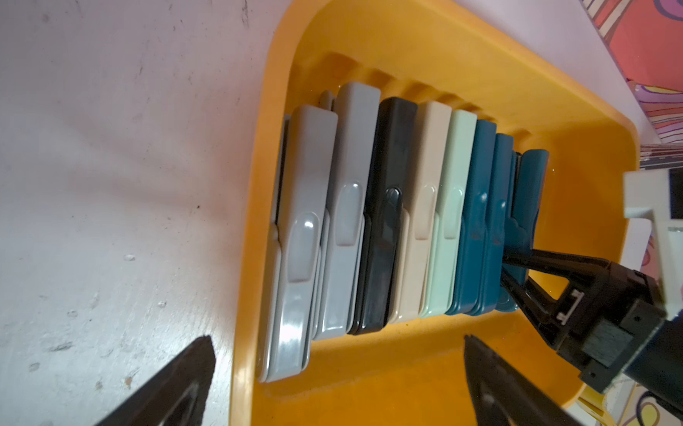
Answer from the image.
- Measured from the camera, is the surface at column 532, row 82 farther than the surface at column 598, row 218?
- No.
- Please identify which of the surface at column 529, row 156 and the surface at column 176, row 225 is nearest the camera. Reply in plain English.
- Going with the surface at column 176, row 225.
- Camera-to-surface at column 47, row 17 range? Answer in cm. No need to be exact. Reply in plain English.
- 10 cm, roughly.
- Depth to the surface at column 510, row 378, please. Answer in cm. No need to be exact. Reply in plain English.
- Close to 7 cm.
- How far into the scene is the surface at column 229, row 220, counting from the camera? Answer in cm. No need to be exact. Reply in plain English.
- 15 cm, roughly.
